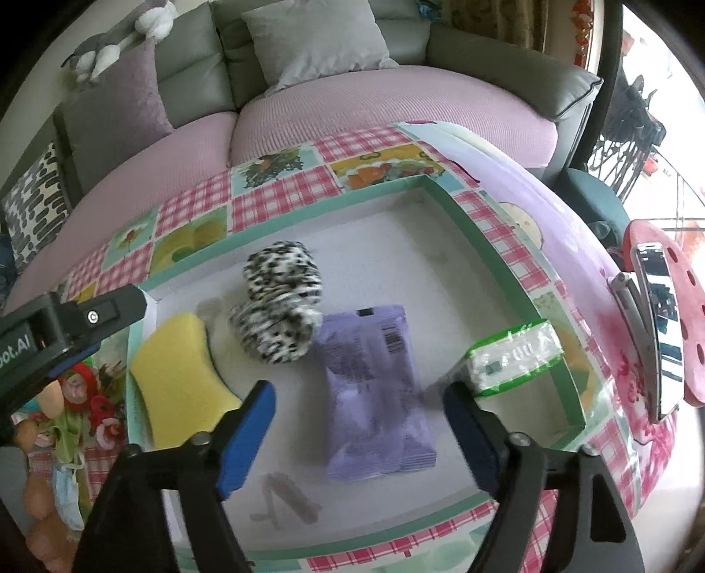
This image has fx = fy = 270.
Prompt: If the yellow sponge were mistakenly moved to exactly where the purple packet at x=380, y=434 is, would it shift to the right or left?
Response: right

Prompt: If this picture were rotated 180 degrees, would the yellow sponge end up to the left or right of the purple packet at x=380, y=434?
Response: right

